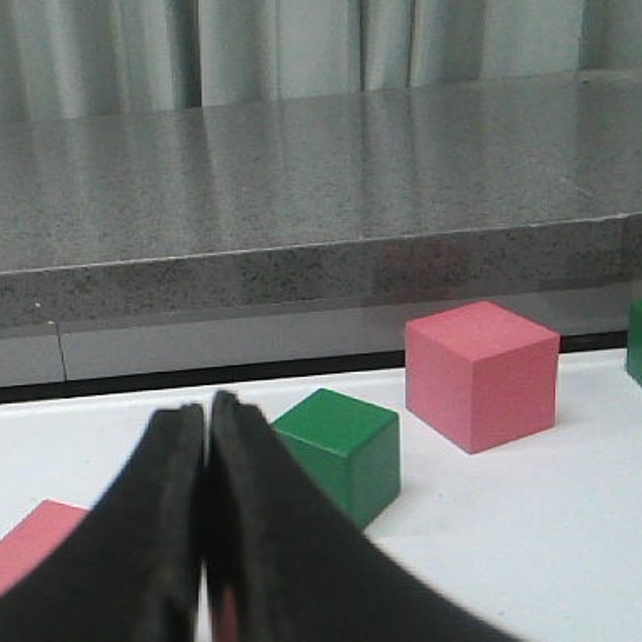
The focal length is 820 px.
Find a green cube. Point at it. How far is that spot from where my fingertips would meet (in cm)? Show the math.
Where the fingertips would meet: at (201, 506), depth: about 11.6 cm
Green cube: at (341, 452), depth: about 38.8 cm
Forward = object depth - fingertip depth = 38.8 - 11.6 = 27.2 cm
Right of the fingertips: about 6.5 cm
Down from the fingertips: about 5.2 cm
Total distance = sqrt(forward^2 + right^2 + down^2) = sqrt(27.2^2 + 6.5^2 + 5.2^2) = 28.4 cm
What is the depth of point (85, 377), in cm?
57.0
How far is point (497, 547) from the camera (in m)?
0.39
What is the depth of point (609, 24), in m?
1.12
